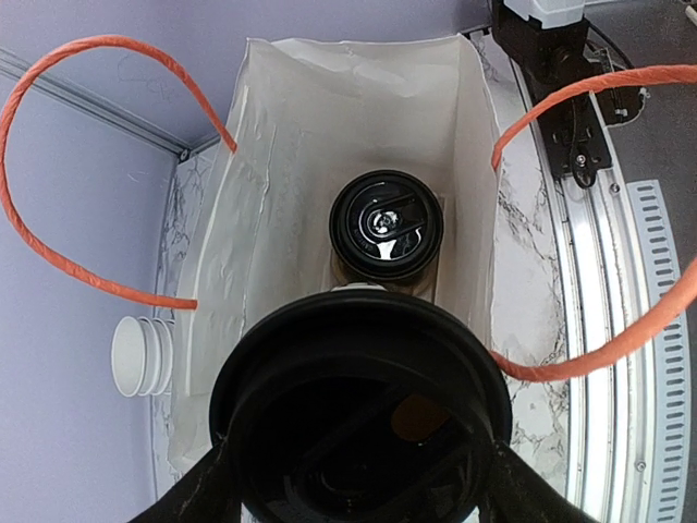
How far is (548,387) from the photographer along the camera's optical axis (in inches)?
12.04

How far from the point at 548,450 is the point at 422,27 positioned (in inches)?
23.24

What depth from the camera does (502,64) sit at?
0.392m

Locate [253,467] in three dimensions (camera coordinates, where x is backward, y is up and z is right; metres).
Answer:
(-0.082, -0.051, -0.026)

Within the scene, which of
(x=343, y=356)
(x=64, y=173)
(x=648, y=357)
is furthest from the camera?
(x=64, y=173)

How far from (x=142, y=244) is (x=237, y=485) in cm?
75.8

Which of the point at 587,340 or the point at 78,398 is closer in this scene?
the point at 587,340

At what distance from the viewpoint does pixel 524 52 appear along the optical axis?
0.840 feet

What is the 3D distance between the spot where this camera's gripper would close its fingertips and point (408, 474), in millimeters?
17

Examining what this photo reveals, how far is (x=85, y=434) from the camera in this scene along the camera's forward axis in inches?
20.17

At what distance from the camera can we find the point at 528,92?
37.0cm

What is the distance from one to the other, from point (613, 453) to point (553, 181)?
0.282 metres

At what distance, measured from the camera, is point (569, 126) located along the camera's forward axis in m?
0.328

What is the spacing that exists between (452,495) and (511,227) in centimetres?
32.4

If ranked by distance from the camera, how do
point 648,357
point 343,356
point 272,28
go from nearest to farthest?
point 343,356, point 648,357, point 272,28

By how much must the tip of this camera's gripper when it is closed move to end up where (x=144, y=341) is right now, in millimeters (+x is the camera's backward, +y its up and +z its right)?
(-229, -19, -212)

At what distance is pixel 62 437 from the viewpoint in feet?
1.545

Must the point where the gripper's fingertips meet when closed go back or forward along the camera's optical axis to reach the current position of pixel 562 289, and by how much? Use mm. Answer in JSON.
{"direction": "forward", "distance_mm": 228}

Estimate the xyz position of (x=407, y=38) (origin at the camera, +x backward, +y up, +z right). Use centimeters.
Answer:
(-50.9, 37.0, 8.4)

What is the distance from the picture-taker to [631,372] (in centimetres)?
26.9

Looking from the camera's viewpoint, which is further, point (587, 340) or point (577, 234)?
point (577, 234)

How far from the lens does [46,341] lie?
485mm

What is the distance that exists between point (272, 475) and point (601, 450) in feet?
1.096

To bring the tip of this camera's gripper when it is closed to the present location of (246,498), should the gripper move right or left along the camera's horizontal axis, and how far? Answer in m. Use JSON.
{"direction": "left", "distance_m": 0.029}

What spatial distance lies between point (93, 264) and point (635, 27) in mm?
962

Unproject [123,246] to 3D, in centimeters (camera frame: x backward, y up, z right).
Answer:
(-65.2, 4.5, -47.6)

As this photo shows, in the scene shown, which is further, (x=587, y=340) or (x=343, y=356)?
(x=587, y=340)
